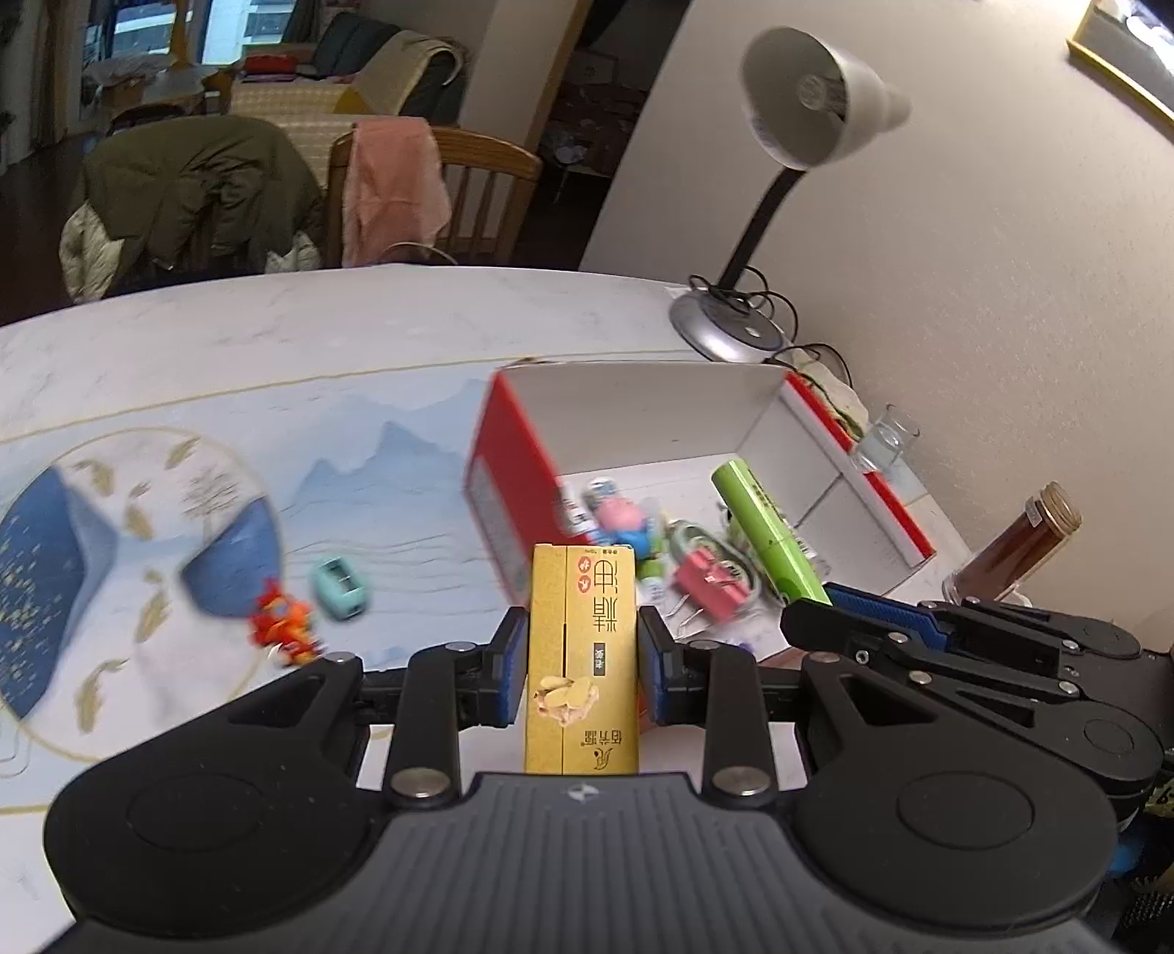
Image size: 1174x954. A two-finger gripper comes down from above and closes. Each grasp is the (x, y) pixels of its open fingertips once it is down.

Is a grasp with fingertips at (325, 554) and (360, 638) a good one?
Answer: Yes

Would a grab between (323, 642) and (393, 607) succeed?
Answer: No

